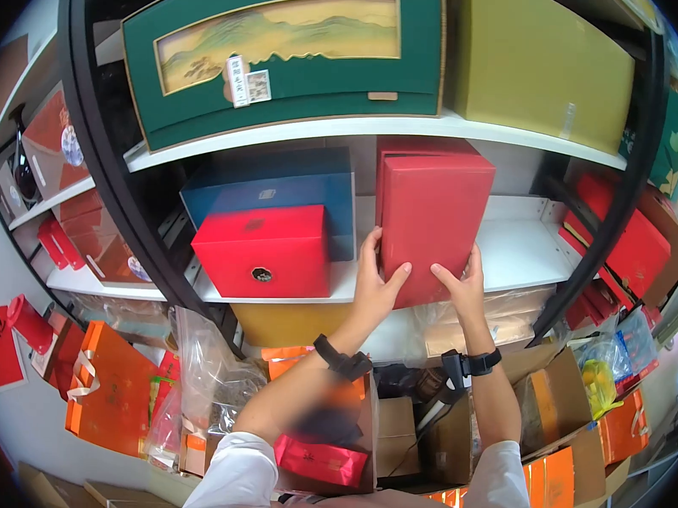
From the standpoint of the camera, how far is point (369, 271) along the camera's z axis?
368 mm

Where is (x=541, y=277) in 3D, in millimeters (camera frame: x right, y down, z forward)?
(514, 61, 515)

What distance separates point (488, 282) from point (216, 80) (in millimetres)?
678

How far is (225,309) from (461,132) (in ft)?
2.422

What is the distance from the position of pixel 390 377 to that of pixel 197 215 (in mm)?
1423

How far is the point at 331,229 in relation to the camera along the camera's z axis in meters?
0.518

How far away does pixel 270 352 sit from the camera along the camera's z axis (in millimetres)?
454

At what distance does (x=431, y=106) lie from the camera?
11.22 inches

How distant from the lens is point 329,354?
0.346 m

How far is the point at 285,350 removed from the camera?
1.503ft

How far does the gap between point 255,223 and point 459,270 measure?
36.9 cm

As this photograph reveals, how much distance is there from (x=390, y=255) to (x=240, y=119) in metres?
0.285

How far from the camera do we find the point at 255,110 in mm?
283

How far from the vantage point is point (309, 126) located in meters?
0.299

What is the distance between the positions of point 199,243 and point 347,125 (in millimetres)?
322

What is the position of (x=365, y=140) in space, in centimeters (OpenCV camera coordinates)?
(5.4, -23.1, 49.6)

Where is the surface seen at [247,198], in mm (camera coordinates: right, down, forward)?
(-190, -114, 511)

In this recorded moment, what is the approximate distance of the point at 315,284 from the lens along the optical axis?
1.595 feet
